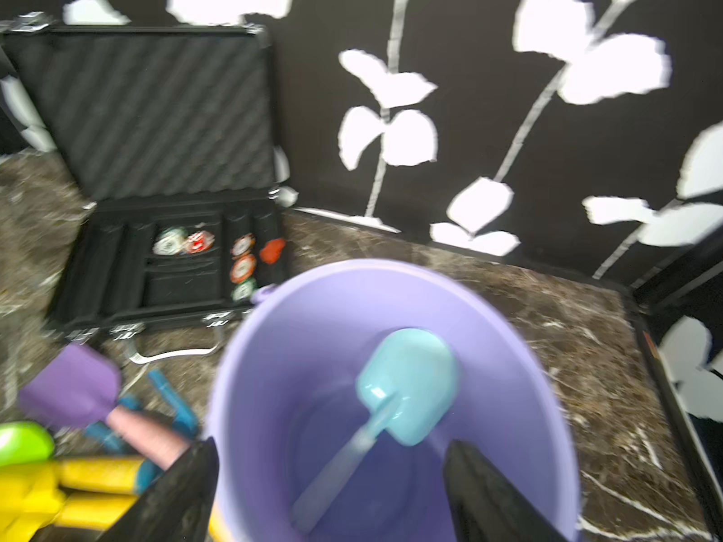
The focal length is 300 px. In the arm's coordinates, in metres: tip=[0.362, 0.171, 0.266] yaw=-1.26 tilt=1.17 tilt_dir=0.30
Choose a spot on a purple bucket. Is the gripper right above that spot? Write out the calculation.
Purple bucket: pixel (273, 376)
Spot straight below the gripper: (319, 521)
Error right in the picture ≈ -0.041 m
Error up in the picture ≈ 0.081 m
Picture right, in the arm's axes = (cos(yaw), sin(yaw)) = (cos(-1.26), sin(-1.26)) = (0.306, -0.952)
Picture up, in the arm's axes = (-sin(yaw), cos(yaw)) = (0.952, 0.306)
Move = error right * picture right + error up * picture up = -0.041 * (0.306, -0.952) + 0.081 * (0.952, 0.306) = (0.065, 0.064) m
New position = tip + move = (0.362, 0.171) + (0.065, 0.064) = (0.427, 0.235) m
Length of the move = sqrt(0.065^2 + 0.064^2) = 0.091 m
Lined up (within 0.02 m)? 0.091 >= 0.02, so no
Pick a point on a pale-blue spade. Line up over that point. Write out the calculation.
Pale-blue spade: pixel (409, 385)
Spot straight below the gripper: (319, 521)
Error right in the picture ≈ 0.073 m
Error up in the picture ≈ 0.080 m
Picture right, in the arm's axes = (cos(yaw), sin(yaw)) = (cos(-1.26), sin(-1.26)) = (0.306, -0.952)
Picture up, in the arm's axes = (-sin(yaw), cos(yaw)) = (0.952, 0.306)
Move = error right * picture right + error up * picture up = 0.073 * (0.306, -0.952) + 0.080 * (0.952, 0.306) = (0.098, -0.045) m
New position = tip + move = (0.362, 0.171) + (0.098, -0.045) = (0.460, 0.126) m
Length of the move = sqrt(0.098^2 + (-0.045)^2) = 0.108 m
Lined up already (within 0.02 m)? 0.108 >= 0.02, so no
